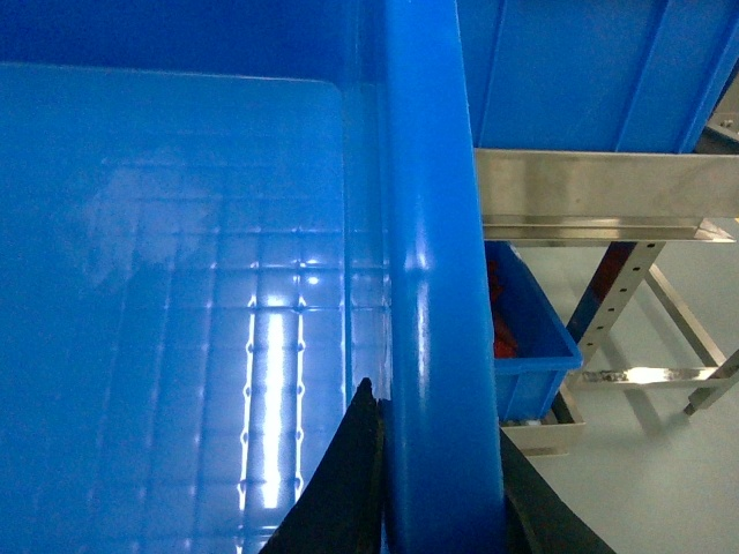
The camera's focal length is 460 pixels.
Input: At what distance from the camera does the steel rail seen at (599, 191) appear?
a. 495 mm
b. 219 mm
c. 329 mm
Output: a
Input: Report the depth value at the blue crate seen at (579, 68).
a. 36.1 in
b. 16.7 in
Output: b
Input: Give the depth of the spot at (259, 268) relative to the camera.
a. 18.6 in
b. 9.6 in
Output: b
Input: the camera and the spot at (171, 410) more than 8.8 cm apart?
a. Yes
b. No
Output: a
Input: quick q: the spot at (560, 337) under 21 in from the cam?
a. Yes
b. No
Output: b
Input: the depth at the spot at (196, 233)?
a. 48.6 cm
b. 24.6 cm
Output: b
